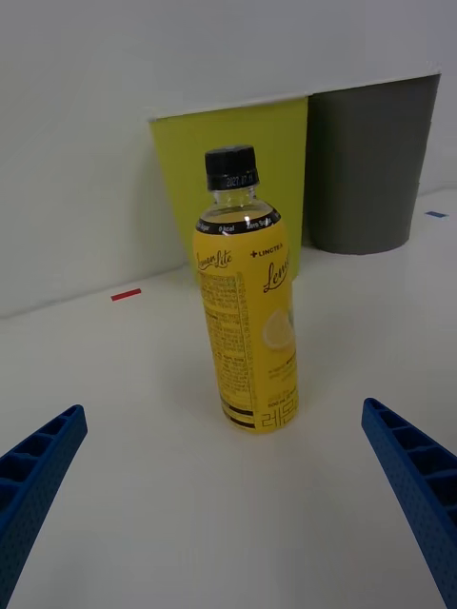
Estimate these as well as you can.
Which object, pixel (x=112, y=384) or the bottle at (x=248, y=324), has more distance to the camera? pixel (x=112, y=384)
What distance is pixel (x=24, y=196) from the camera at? 50 cm
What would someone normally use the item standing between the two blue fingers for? It is normally used to hold a drink and pour or sip from it.
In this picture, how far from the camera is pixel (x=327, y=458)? 26 cm
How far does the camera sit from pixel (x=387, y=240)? 56 cm
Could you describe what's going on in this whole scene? A yellow drink bottle with a black cap stands on a white surface. Behind it are a yellow-green container and a dark grey one, against a pale wall. Two blue gripper fingers reach in from the left and right edges.
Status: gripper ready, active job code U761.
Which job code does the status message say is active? U761
